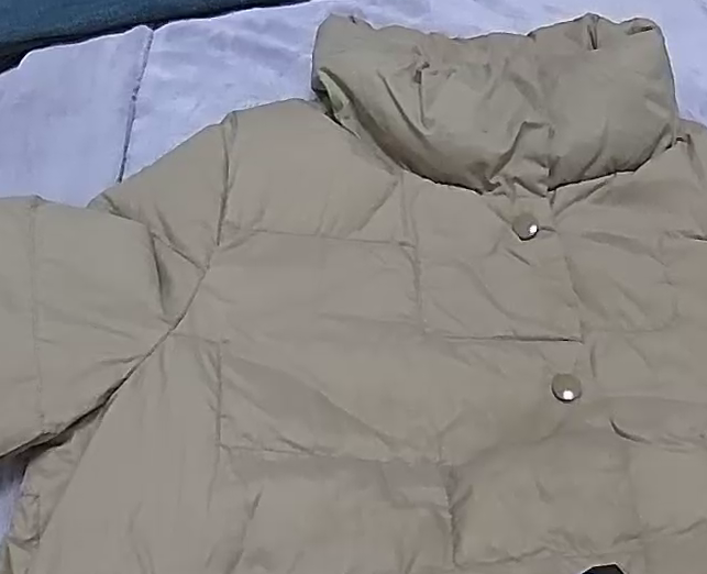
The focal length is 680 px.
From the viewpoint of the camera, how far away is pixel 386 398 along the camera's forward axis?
30.8 centimetres

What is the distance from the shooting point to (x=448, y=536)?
26.1cm

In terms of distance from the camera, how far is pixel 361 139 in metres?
0.394

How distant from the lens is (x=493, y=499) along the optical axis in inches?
10.67

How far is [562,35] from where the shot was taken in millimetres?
434

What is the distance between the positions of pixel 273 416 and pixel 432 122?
0.615ft

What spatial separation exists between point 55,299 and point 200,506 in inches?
4.92

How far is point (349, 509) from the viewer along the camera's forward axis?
10.51 inches

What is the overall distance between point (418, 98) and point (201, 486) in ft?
0.794

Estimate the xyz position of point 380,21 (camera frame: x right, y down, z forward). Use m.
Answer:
(0.025, -0.208, 0.506)

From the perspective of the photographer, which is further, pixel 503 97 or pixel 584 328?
pixel 503 97

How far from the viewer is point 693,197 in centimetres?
37.7

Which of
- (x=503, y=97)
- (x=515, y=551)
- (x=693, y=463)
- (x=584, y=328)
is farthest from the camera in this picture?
(x=503, y=97)

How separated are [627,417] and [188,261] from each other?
231mm

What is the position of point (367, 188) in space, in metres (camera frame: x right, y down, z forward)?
(0.008, -0.054, 0.374)

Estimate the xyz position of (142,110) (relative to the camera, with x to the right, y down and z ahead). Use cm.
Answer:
(-14.0, -12.3, 43.9)

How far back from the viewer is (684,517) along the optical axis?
0.274 m

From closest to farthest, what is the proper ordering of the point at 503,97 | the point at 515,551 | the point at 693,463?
the point at 515,551
the point at 693,463
the point at 503,97

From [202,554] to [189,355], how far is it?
3.63 inches

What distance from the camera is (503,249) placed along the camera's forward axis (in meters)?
0.367

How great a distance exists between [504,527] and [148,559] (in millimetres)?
146

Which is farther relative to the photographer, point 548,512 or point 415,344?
point 415,344
